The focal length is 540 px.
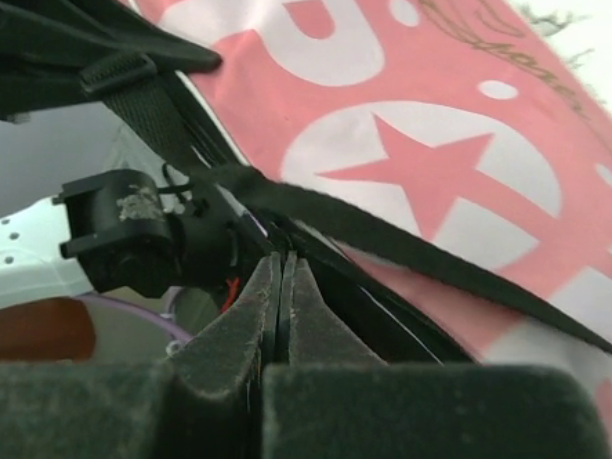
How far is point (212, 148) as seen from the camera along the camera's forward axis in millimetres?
188

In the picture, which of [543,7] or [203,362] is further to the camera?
[543,7]

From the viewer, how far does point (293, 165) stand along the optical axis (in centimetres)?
18.4

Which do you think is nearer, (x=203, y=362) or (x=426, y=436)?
(x=426, y=436)

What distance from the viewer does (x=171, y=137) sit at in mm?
181

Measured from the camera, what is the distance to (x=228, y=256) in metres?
0.476

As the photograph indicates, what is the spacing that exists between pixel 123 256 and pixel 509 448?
38.7 cm

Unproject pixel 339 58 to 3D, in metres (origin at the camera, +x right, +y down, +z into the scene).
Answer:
(0.014, -0.071, 0.223)

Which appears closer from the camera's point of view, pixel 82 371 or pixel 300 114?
pixel 82 371

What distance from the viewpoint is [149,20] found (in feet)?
0.722

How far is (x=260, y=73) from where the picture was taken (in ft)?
0.679

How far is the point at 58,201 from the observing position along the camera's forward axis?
1.306ft

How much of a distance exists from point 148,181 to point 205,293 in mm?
128

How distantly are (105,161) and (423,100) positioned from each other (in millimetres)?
583

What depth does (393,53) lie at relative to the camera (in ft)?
0.779

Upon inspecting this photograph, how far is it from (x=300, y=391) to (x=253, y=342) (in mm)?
57

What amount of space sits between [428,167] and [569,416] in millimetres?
166

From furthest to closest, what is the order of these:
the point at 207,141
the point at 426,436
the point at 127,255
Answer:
the point at 127,255 → the point at 207,141 → the point at 426,436

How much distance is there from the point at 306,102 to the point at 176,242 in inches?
9.92

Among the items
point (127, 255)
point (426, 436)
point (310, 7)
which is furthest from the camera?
point (127, 255)

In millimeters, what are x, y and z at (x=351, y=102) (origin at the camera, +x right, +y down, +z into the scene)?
(18, -49, 208)

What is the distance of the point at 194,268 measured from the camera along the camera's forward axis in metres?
0.454

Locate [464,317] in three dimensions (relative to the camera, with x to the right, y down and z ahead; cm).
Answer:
(4.6, 2.5, 15.7)
